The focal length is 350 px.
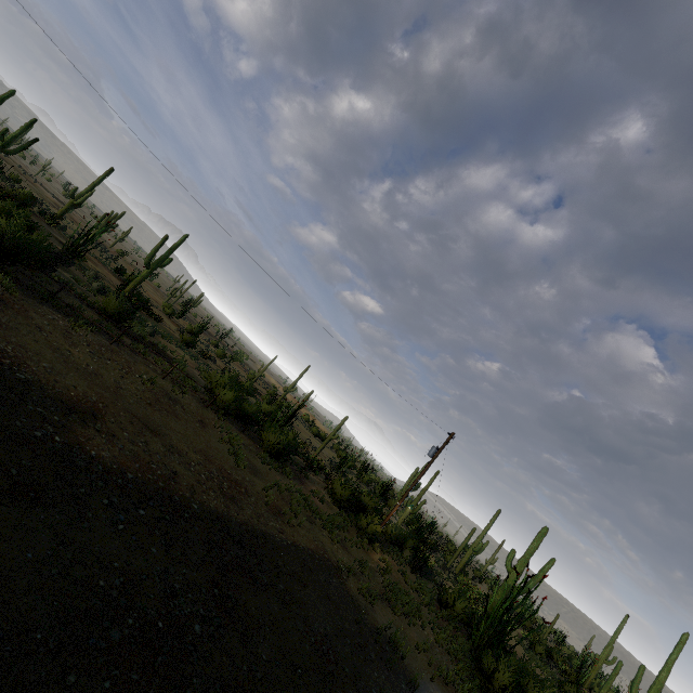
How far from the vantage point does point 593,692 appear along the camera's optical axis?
4462cm

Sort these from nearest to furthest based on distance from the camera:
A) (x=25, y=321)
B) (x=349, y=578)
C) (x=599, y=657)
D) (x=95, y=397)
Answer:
(x=95, y=397) → (x=25, y=321) → (x=349, y=578) → (x=599, y=657)

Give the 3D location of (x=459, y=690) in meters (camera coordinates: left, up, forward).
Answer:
(-3.74, -11.37, 11.46)

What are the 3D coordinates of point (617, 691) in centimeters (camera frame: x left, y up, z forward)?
(-4902, -6233, 6262)

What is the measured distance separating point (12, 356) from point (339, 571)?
12.0 metres

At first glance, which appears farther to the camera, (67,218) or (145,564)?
(67,218)

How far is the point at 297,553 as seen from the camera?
36.5 feet

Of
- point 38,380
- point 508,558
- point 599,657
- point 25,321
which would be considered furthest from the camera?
point 599,657

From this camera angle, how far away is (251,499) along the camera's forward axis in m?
12.1

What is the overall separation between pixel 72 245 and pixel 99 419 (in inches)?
1164

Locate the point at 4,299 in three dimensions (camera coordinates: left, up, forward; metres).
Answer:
(10.06, 1.39, 10.20)

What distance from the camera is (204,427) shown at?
14.6m

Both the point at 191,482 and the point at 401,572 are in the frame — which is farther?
the point at 401,572

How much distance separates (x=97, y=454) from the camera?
6.98m

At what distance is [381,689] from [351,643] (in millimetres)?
1114

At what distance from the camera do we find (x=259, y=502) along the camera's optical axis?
1240 cm

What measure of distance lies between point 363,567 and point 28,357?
13814mm

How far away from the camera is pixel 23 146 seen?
91.8 ft

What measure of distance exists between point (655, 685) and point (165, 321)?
59.0 meters

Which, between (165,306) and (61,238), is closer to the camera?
(61,238)

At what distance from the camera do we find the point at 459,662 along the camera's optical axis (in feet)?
47.0

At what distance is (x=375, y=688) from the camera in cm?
799

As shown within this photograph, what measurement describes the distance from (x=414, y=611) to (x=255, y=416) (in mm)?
12161
